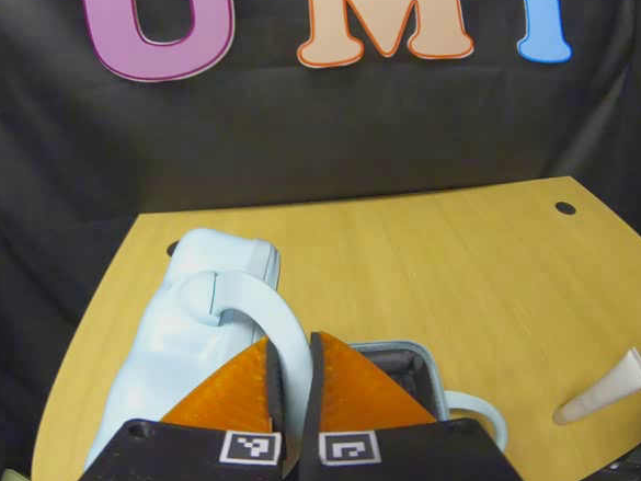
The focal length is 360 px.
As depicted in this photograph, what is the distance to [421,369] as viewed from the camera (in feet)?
1.207

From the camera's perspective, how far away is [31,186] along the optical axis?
24.21 inches

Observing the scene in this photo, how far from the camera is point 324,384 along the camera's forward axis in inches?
4.27

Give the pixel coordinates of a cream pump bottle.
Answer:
[627,371]

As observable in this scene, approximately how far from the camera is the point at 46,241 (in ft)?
2.391

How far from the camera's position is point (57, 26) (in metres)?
0.387

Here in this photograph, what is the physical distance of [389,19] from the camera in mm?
489

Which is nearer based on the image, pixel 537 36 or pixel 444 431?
pixel 444 431

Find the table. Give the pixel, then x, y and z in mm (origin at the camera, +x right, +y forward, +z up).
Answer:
[435, 273], at (194, 571, -67)

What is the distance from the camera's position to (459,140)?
27.02 inches

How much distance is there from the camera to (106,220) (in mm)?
724

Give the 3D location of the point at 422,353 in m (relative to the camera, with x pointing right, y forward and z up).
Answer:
(0.114, 0.365, -0.146)

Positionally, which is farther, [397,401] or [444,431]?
[397,401]

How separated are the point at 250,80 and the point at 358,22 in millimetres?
227

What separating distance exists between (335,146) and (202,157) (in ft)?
0.879

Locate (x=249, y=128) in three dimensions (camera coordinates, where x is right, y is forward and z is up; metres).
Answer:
(-0.133, 0.614, 0.235)

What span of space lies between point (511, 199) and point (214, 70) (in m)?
0.712

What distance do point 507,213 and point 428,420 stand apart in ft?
2.400
